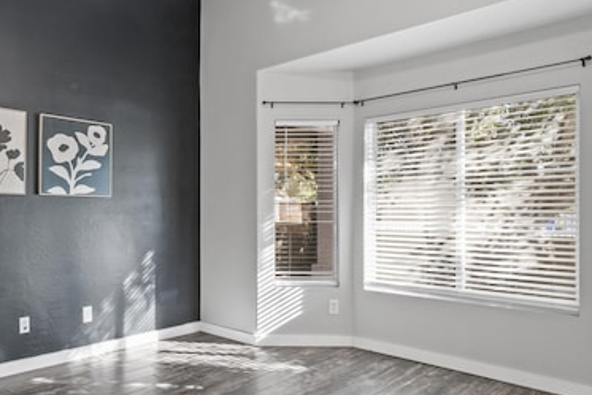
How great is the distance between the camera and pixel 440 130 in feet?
14.0

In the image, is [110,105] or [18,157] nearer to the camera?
[18,157]

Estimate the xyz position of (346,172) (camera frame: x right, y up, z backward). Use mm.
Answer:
(441, 224, -4659)

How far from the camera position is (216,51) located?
497 centimetres

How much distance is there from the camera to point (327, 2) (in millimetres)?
4187

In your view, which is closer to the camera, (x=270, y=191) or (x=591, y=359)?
(x=591, y=359)

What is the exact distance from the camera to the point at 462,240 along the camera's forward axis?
4.13m

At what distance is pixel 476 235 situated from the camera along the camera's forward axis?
160 inches

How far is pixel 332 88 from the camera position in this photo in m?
4.70

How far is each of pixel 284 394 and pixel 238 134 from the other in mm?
2494

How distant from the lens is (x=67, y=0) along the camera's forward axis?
390 centimetres

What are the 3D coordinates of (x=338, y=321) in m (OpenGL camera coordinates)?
(0.38, -1.16, -4.58)

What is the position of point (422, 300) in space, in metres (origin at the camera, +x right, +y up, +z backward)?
(1.03, -0.88, -4.24)

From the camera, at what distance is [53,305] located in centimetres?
363

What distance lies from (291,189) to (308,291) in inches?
38.2

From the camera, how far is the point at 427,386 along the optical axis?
361 centimetres

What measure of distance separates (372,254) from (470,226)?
860 millimetres

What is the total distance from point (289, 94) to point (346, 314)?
6.99ft

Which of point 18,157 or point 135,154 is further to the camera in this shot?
point 135,154

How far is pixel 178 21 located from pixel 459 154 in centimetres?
295

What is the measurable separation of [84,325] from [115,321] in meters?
0.30
